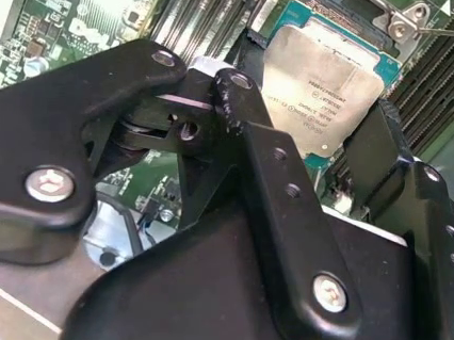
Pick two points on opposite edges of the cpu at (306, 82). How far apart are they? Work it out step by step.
Real span ≈ 4.3 cm
Edge pixels: (265, 56), (362, 119)
Apparent span = √((362 - 265)² + (119 - 56)²) = 116 px
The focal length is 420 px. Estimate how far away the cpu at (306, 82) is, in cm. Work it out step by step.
Depth = focal length · real span / apparent span = 420 · 4.3 / 116 = 15.6 cm
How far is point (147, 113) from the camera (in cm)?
10.2
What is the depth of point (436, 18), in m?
0.209
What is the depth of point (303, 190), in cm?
8.2
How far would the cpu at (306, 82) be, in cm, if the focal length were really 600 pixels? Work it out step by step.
Depth = focal length · real span / apparent span = 600 · 4.3 / 116 = 22.2 cm
